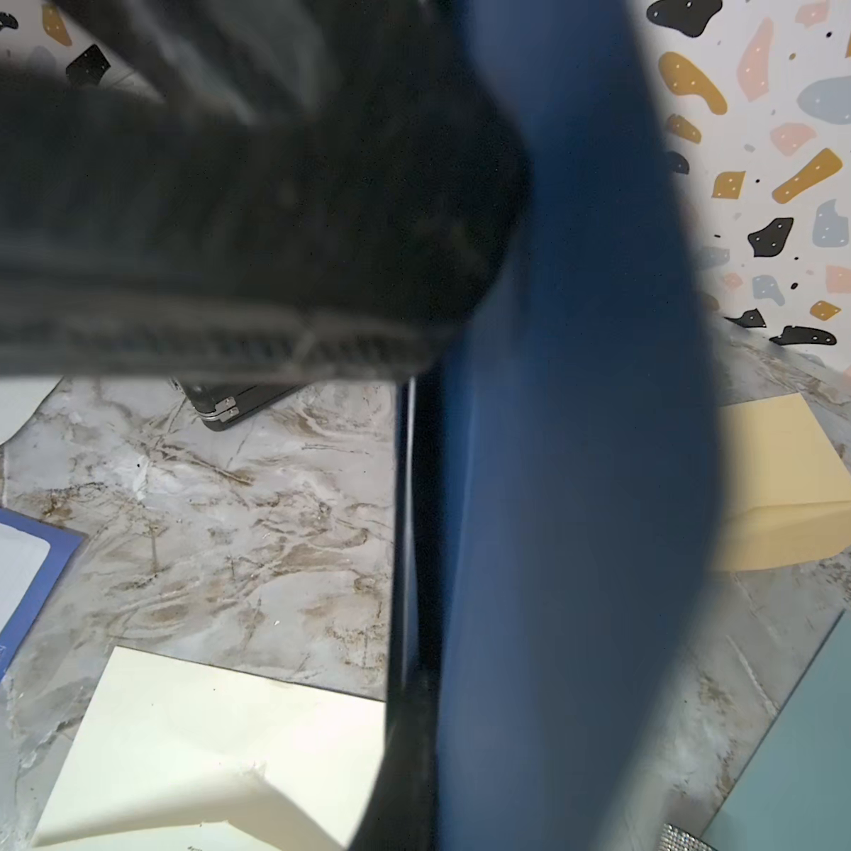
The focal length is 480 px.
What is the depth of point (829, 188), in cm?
39.6
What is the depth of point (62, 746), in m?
0.29
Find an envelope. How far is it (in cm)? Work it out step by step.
Pixel: (799, 512)
Edge pixels: (776, 397), (804, 561)
Span in pixels = √((804 - 776)² + (561 - 397)²) = 166 px
Actual span ≈ 14.7 cm
Distance = focal length × actual span / span in pixels = 480 × 14.7 / 166 = 42.5 cm
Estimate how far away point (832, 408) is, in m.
0.46
